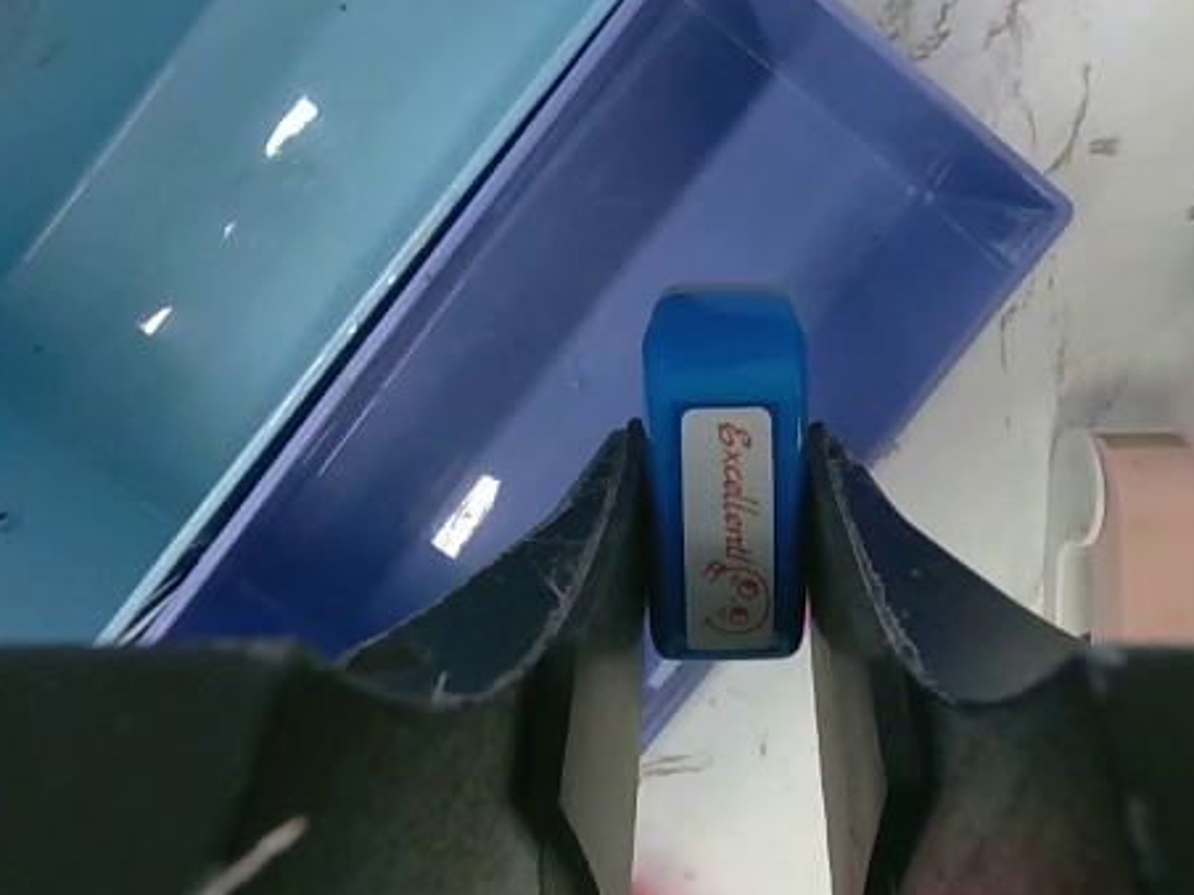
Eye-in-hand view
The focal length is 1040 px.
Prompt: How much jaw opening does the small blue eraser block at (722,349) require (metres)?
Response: ~0.017 metres

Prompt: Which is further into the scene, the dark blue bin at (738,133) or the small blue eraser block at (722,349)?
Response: the dark blue bin

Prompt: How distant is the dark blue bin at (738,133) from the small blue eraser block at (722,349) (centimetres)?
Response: ~11.1 centimetres

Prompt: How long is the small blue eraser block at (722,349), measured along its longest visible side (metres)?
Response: ~0.044 metres

